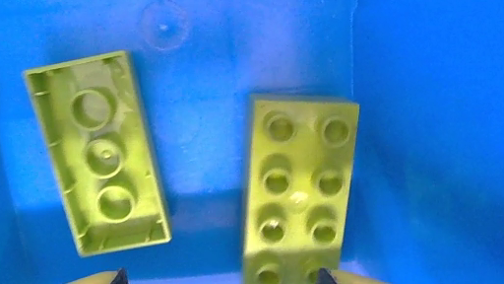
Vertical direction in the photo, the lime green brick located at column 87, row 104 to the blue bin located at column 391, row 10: up.
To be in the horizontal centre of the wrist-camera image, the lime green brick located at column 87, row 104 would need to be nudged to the right.
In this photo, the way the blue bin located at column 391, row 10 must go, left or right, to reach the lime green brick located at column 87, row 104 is left.
